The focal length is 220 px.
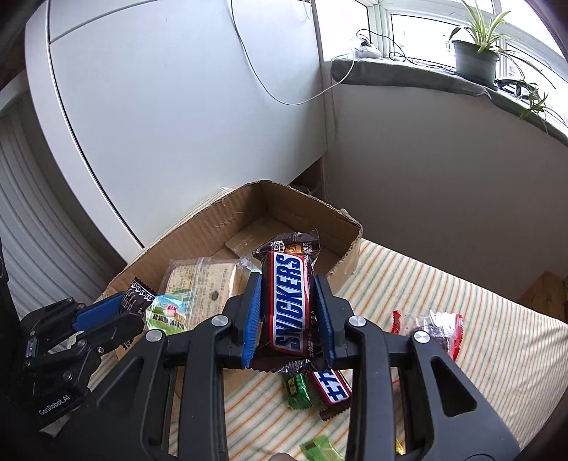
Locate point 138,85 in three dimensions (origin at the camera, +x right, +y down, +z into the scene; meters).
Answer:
(-0.215, -0.202, 0.218)

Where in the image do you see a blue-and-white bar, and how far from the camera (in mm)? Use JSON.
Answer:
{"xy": [333, 388], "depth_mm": 139}

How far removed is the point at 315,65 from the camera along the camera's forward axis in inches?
19.75

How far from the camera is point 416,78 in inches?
14.96

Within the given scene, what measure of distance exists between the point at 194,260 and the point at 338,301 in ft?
0.586

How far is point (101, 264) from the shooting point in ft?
1.173

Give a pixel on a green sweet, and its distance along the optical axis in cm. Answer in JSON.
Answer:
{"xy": [298, 390], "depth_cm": 14.5}

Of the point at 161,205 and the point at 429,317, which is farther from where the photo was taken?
the point at 161,205

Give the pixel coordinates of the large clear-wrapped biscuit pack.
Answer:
(202, 280)

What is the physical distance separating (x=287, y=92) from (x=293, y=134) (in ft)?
0.392

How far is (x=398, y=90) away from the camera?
17.07 inches

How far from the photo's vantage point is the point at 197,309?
185mm

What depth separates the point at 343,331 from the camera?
0.241 ft

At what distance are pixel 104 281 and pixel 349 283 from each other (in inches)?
20.45

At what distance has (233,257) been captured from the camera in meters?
0.274

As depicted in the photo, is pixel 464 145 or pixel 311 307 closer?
pixel 311 307

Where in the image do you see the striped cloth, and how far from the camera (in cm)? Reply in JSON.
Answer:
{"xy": [443, 283], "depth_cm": 20.0}

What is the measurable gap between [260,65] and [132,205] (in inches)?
14.68

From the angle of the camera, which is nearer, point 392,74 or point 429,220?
point 392,74

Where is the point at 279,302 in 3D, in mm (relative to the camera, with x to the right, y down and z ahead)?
(-3, 38, 100)

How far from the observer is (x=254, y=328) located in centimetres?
8.4
